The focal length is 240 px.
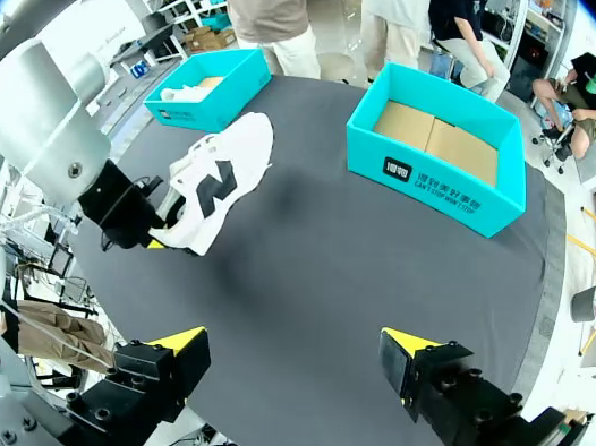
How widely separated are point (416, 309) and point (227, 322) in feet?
1.239

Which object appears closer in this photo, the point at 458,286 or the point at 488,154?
the point at 458,286

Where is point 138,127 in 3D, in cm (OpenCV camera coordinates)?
(-71.7, -45.7, 84.6)

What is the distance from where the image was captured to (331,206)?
0.501m

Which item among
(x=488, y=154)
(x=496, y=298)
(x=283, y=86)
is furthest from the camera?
(x=283, y=86)

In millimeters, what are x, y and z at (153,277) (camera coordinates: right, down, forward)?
(-373, 134, 520)

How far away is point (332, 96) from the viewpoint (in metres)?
0.644

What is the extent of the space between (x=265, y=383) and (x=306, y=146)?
54.5 cm

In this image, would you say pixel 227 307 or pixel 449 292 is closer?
pixel 449 292

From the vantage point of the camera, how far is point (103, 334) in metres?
1.279

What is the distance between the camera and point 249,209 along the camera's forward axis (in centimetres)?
53.6

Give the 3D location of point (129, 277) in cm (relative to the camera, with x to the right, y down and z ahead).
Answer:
(-47.7, 14.4, 53.8)

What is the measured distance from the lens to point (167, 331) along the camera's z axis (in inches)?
18.03

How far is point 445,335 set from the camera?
353 millimetres

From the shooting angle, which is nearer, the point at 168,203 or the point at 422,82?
the point at 168,203

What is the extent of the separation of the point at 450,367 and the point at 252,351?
42.9cm

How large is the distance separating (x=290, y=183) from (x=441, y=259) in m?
0.367

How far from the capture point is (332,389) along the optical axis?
35.6cm

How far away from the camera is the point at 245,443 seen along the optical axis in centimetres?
32.8

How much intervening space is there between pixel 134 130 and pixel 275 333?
3.451ft

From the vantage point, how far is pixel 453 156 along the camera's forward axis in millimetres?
491

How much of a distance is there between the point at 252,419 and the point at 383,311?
1.133ft

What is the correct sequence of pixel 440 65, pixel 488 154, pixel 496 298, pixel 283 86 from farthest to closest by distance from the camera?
pixel 440 65 > pixel 283 86 > pixel 488 154 > pixel 496 298
